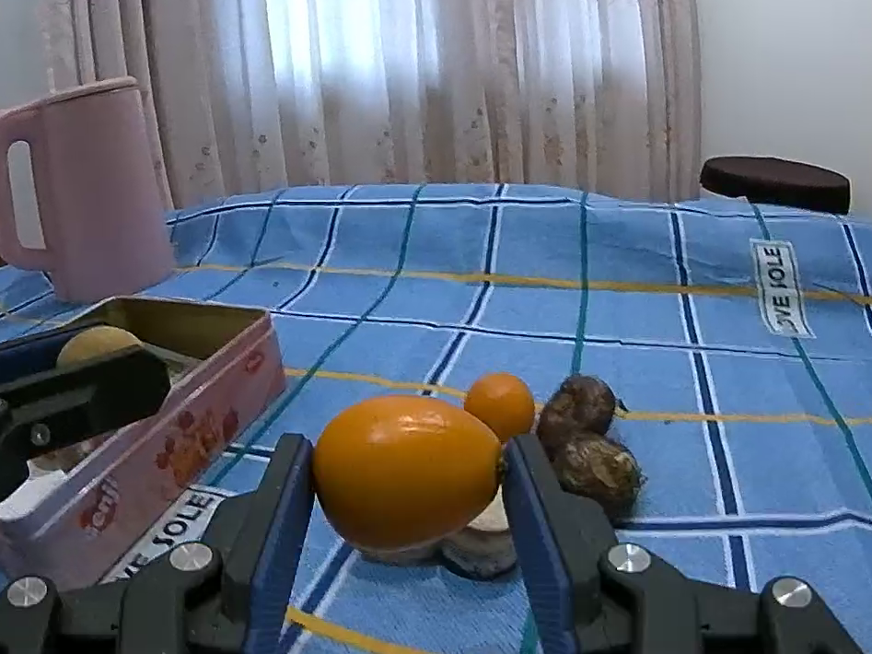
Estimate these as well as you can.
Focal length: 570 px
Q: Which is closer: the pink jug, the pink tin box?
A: The pink tin box
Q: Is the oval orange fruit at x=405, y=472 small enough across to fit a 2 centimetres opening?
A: No
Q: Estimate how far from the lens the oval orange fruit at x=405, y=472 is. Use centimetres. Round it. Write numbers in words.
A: Ten centimetres
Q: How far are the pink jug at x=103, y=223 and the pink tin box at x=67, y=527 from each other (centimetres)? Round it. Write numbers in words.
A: Thirty-nine centimetres
